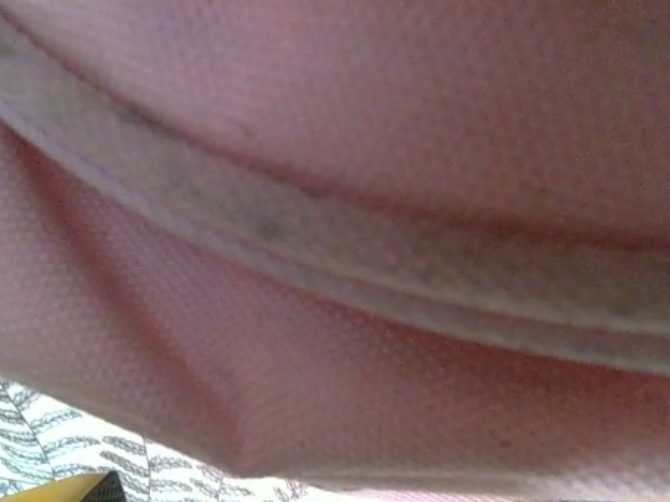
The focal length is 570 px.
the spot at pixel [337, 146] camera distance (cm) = 6.5
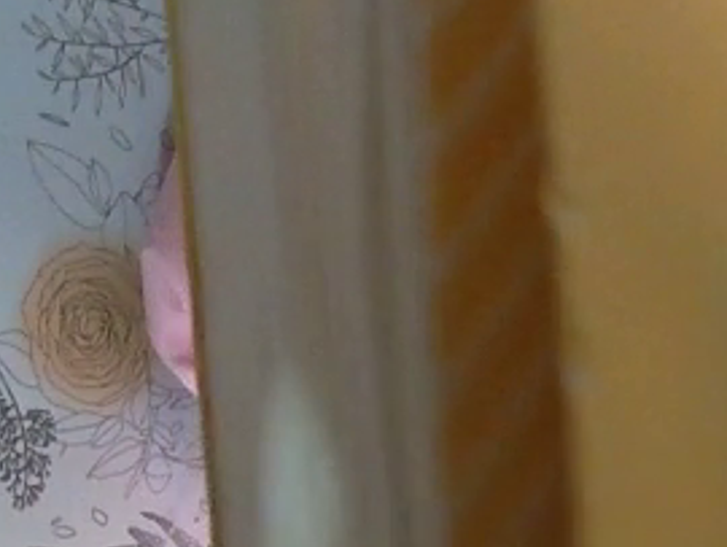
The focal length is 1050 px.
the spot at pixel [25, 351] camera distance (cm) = 25.6
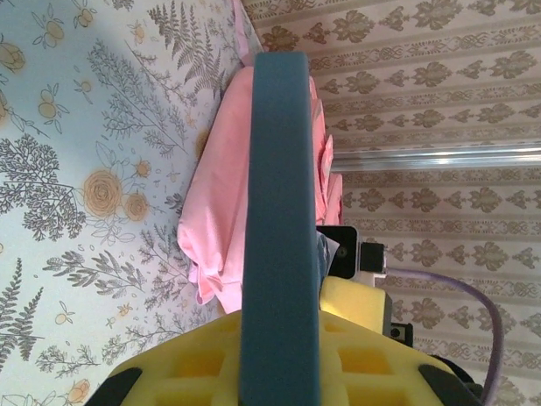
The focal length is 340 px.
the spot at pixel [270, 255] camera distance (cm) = 6.0
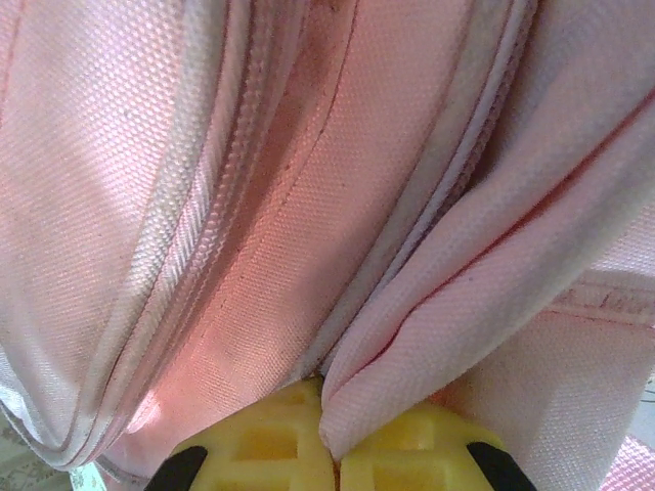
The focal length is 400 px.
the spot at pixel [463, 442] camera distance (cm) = 6.2
